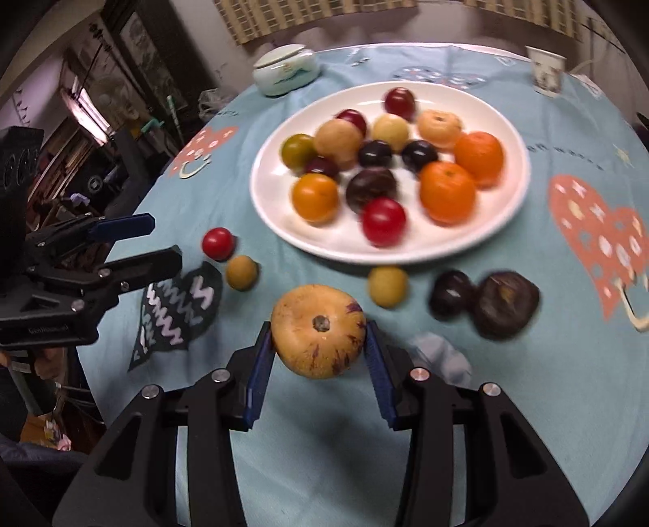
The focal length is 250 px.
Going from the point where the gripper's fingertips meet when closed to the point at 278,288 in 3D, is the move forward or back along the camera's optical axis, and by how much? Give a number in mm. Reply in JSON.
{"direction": "forward", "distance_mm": 60}

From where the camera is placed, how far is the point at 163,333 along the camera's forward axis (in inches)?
7.79

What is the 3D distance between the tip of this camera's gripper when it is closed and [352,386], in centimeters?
4.2

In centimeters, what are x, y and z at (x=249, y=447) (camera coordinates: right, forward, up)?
(-4.9, 13.2, -12.5)

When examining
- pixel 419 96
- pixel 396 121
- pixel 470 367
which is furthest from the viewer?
pixel 419 96

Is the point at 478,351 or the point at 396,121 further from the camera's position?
the point at 396,121

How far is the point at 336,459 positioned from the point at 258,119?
443 millimetres

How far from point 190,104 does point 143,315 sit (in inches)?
60.70

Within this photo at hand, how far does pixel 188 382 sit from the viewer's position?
0.17 m

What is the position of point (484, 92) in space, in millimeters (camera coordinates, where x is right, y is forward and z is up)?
(236, 236, 249)

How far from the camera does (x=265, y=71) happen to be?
0.35 meters

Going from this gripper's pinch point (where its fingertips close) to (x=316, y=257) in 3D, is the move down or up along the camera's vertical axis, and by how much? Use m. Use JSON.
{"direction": "up", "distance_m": 0.042}

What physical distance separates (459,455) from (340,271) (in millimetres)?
150

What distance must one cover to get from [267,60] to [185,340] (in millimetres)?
482

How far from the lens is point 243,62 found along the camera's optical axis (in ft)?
3.33

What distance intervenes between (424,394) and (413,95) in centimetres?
27.5

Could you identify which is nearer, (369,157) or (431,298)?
(431,298)

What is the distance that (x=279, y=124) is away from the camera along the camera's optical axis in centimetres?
32.3

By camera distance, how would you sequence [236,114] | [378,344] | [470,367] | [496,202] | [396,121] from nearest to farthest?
[378,344] < [470,367] < [496,202] < [396,121] < [236,114]

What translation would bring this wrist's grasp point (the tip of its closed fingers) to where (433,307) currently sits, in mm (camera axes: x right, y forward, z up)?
(64, 5, 12)

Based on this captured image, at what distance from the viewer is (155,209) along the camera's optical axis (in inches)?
13.04

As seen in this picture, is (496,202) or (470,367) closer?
(470,367)

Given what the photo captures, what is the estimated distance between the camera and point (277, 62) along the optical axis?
341 millimetres

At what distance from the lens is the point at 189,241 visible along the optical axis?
255 mm

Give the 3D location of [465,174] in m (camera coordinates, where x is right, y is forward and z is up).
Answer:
(0.096, 0.139, 0.061)

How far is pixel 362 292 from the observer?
0.545ft
